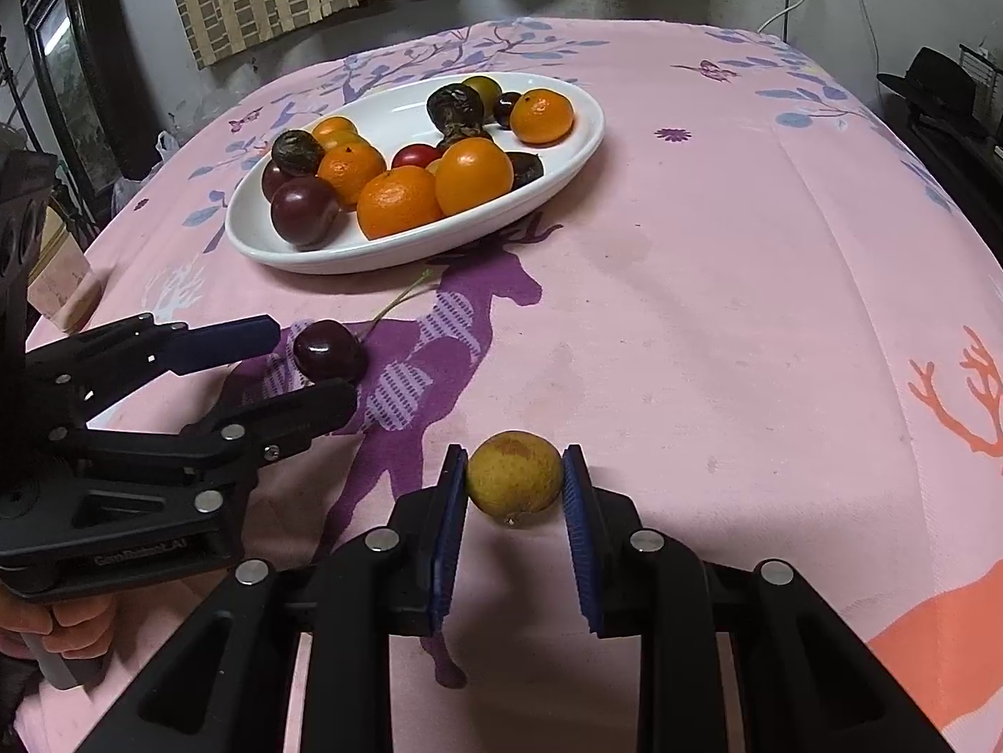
### How far is the white oval plate @ x=392, y=119 located from the red tomato @ x=416, y=154?
About 13.5 centimetres.

### What's the actual width across the green fruit @ x=514, y=474?
About 2.6 centimetres.

